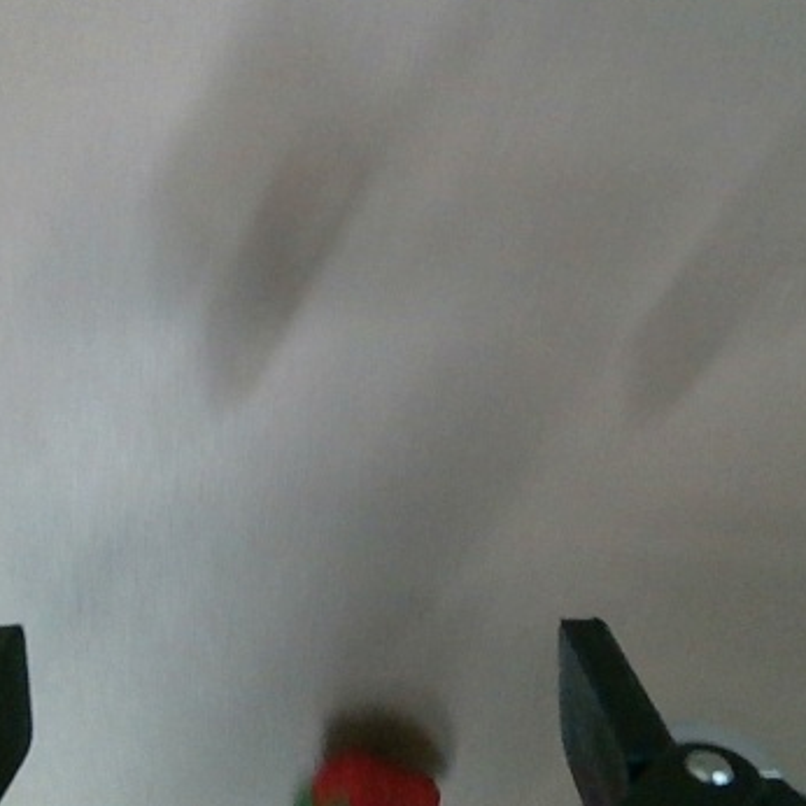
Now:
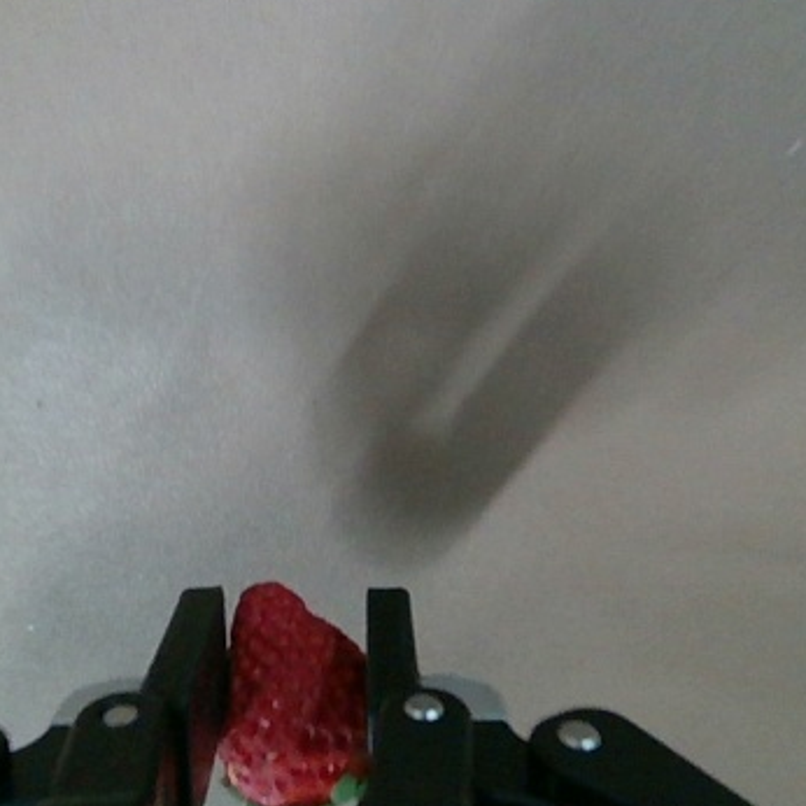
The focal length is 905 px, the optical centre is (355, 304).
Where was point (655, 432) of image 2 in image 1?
[772, 491]
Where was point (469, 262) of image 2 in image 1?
[593, 357]
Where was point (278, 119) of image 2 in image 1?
[411, 248]
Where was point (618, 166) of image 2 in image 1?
[725, 262]
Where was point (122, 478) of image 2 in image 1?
[284, 572]
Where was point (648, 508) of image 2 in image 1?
[770, 559]
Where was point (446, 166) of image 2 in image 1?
[567, 275]
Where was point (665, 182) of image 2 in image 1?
[769, 273]
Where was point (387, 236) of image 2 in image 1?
[516, 340]
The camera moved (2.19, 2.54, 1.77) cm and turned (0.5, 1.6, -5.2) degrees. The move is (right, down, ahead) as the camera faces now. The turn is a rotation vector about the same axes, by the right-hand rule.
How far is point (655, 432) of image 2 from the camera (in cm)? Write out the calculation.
In image 1: (772, 491)
Lens distortion: small
Without the rotation = (772, 491) rotated by (-0.5, -1.6, 5.2) degrees = (724, 532)
Disparity in y = 532 - 432 = 100 px
Pixels from centre = 532 - 304 = 228 px
Depth = (focal length * move down - pixels from centre * move ahead) / disparity = (905 * 2.54 - 228 * 1.77) / 100 = (2298.7 - 403.56) / 100 = 1895.14 / 100 = 19.0 cm
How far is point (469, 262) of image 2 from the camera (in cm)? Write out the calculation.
In image 1: (593, 357)
Lens distortion: small
Without the rotation = (593, 357) rotated by (-0.5, -1.6, 5.2) degrees = (560, 385)
Disparity in y = 385 - 262 = 123 px
Pixels from centre = 385 - 304 = 81 px
Depth = (focal length * move down - pixels from centre * move ahead) / disparity = (905 * 2.54 - 81 * 1.77) / 123 = (2298.7 - 143.37) / 123 = 2155.33 / 123 = 17.5 cm
